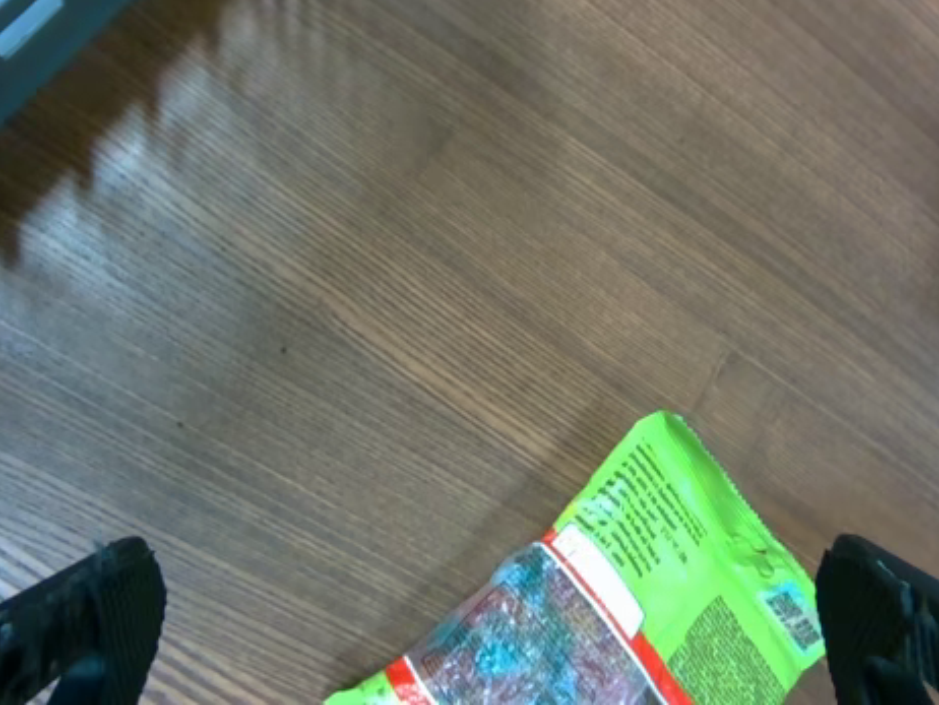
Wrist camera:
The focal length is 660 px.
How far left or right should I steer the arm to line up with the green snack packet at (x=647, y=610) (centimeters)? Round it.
right 6
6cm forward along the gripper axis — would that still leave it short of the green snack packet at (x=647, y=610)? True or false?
true
